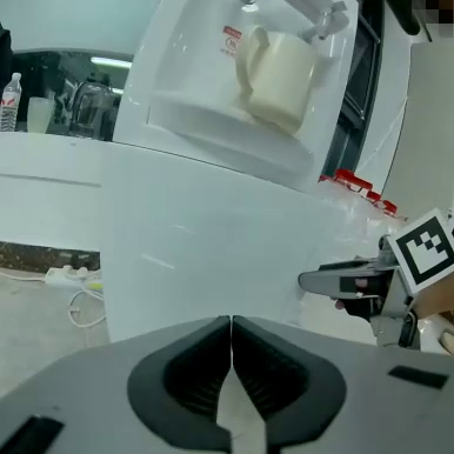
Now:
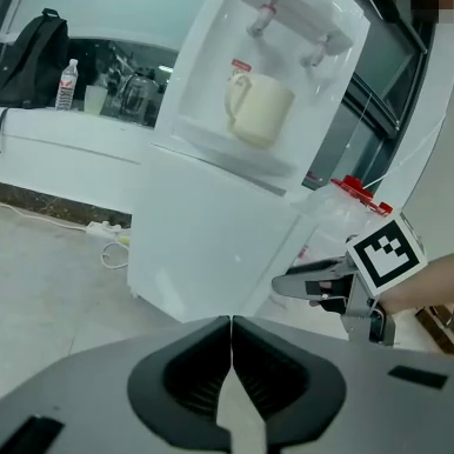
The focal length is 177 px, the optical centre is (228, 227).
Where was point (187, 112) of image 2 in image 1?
[171, 87]
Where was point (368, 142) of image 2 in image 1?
[336, 136]
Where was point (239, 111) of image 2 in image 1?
[256, 76]
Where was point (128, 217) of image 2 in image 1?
[95, 255]
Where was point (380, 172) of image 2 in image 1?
[352, 163]
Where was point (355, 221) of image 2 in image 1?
[358, 217]
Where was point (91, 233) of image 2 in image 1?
[52, 283]
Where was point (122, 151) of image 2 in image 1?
[76, 172]
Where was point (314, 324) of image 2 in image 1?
[334, 332]
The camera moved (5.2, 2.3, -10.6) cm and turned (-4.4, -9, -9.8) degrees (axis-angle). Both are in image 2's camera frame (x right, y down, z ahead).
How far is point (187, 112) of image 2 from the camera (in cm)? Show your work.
Match in image 1: (171, 87)
Lens distortion: too large to triangulate
Estimated depth ≈ 25.4 cm
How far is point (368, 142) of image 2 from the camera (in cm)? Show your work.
Match in image 1: (336, 136)
Lens distortion: too large to triangulate
Estimated depth ≈ 109.9 cm
